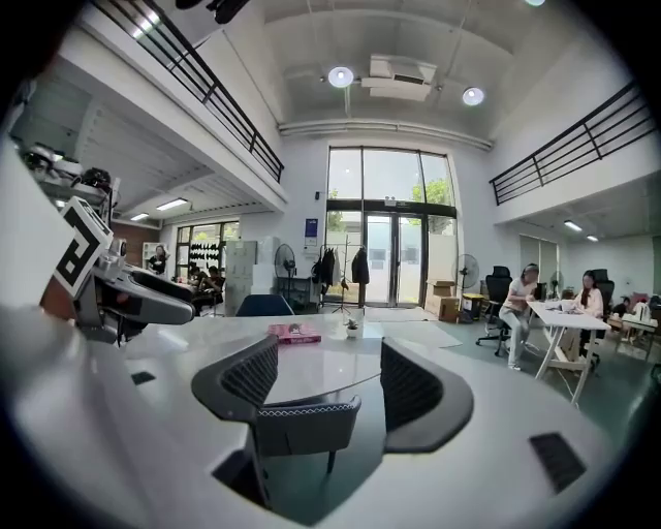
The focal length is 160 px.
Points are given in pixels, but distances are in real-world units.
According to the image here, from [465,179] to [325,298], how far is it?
4.997 metres

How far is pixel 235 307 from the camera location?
3.551m

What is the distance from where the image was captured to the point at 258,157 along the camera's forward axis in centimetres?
283.3

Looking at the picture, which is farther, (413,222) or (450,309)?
(413,222)

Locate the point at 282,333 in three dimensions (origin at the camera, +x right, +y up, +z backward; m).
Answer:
(-0.220, -0.325, -0.676)

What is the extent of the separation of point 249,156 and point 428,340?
393.2cm

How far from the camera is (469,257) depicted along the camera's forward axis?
3.015 metres

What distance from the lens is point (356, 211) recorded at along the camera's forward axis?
12.546 ft

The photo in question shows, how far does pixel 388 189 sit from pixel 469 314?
3.536 m

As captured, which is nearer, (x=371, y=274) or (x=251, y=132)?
(x=251, y=132)

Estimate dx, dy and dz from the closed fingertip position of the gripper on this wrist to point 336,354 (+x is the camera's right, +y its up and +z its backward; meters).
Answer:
(0.033, -0.314, -0.468)

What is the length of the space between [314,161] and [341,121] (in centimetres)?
131.9

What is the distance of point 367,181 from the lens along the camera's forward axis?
382.6 cm

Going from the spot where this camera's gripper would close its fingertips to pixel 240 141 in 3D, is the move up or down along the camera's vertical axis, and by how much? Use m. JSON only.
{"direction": "up", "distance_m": 2.228}

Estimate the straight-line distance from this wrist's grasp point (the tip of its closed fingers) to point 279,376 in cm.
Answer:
46.8

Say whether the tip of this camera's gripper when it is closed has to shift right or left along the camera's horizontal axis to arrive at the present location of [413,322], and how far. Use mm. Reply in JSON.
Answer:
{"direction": "right", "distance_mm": 1604}

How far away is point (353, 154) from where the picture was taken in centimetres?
389.9

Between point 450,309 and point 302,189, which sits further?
point 302,189

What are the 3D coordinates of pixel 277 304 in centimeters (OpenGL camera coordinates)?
(-40.3, -31.5, -114.8)

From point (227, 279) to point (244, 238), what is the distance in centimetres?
121.2

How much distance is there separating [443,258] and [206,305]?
5789 mm

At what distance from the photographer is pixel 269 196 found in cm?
299.2

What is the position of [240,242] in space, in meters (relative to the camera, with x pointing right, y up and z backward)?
(-2.256, 0.531, -3.608)

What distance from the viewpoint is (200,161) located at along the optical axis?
4.710 feet

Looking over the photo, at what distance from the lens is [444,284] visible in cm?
303.4
